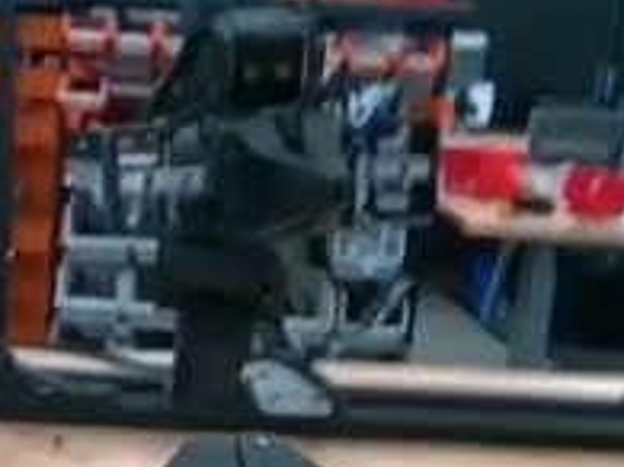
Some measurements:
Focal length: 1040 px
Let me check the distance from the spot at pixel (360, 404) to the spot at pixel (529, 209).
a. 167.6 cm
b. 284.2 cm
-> a.
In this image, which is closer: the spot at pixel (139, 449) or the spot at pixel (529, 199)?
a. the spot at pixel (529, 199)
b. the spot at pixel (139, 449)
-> b.
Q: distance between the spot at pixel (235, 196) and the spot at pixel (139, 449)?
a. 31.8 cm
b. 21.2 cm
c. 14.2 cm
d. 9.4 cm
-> b.
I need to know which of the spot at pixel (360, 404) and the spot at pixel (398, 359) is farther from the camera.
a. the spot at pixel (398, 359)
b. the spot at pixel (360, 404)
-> a.
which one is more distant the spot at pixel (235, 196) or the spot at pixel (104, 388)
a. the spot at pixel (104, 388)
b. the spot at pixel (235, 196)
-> a.
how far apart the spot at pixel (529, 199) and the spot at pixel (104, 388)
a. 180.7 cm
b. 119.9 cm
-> a.
